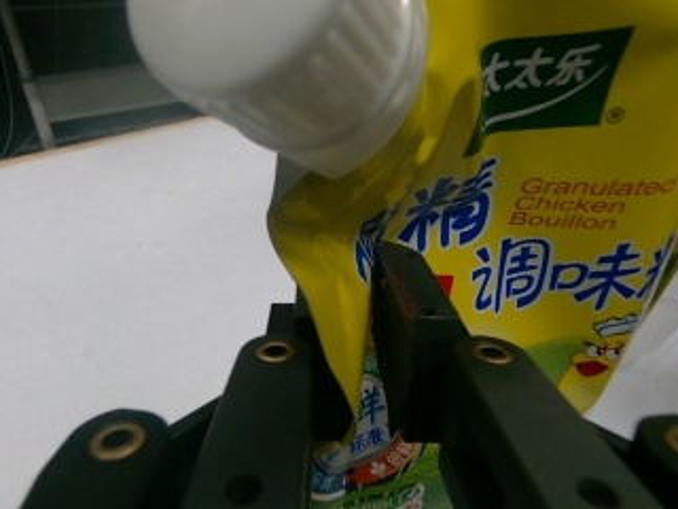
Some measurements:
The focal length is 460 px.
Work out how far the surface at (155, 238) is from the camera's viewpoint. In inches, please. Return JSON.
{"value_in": 12.4}
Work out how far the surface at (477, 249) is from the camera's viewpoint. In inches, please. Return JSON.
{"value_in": 4.1}
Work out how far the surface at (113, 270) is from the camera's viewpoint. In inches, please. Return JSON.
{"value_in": 11.3}
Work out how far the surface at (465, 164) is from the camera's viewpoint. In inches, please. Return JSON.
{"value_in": 3.6}
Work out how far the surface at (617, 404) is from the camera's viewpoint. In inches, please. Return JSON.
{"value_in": 9.3}
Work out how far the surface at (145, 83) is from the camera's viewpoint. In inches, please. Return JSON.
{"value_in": 61.5}
